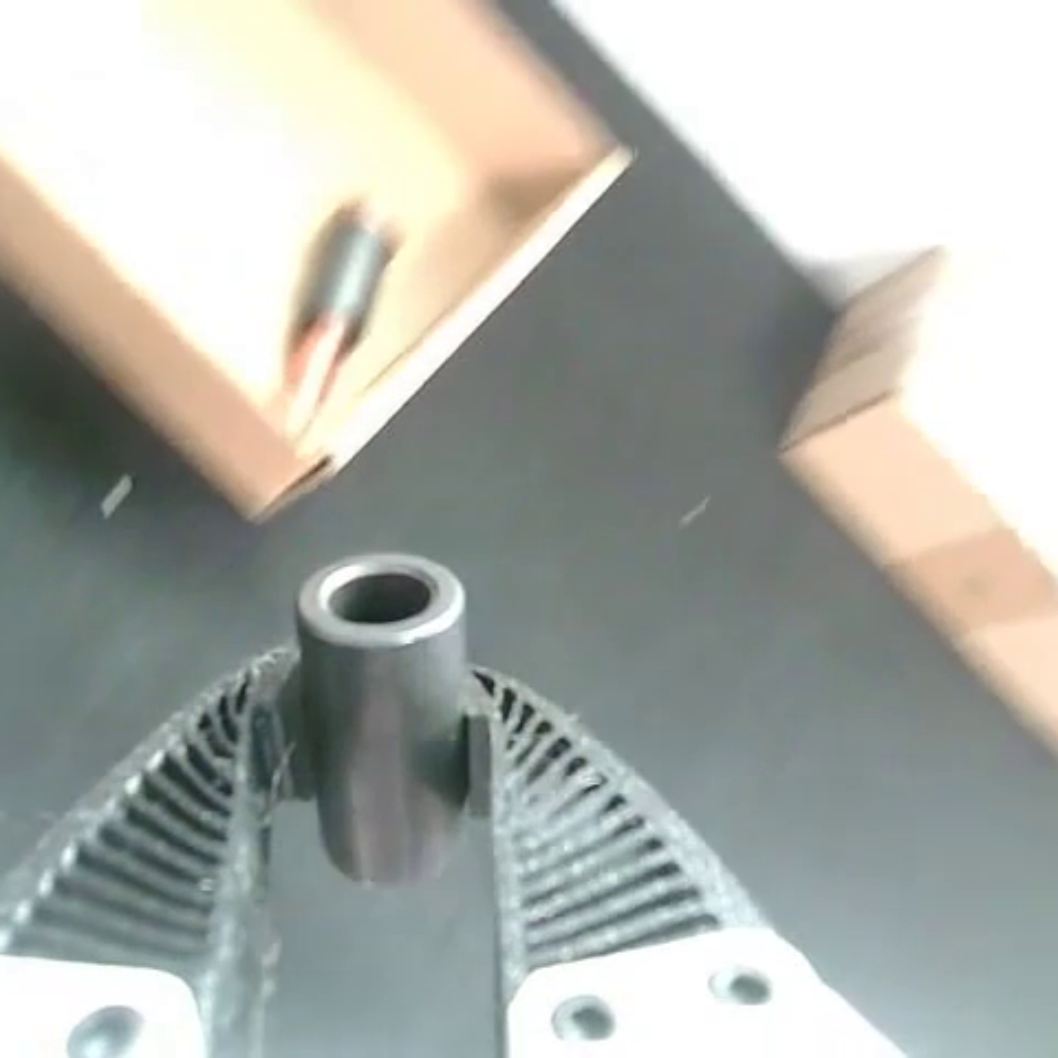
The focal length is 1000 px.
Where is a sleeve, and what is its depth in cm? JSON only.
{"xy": [380, 673], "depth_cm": 10.8}
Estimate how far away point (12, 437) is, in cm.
22.5
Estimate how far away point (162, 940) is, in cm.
8.4
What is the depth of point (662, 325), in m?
0.367
